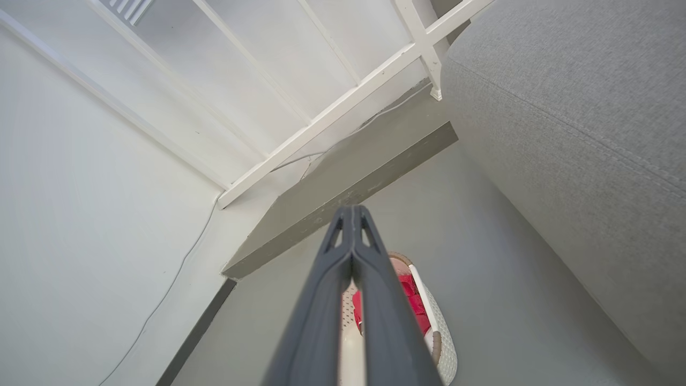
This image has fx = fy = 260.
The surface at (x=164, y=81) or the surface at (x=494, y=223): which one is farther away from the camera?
surface at (x=164, y=81)
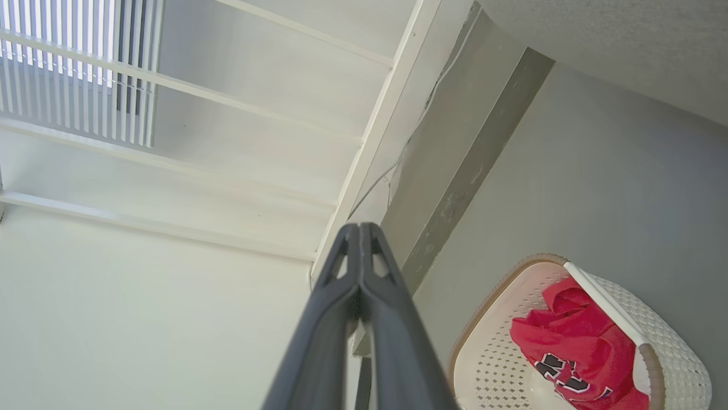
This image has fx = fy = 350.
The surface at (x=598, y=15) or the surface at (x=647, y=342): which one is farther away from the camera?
surface at (x=647, y=342)
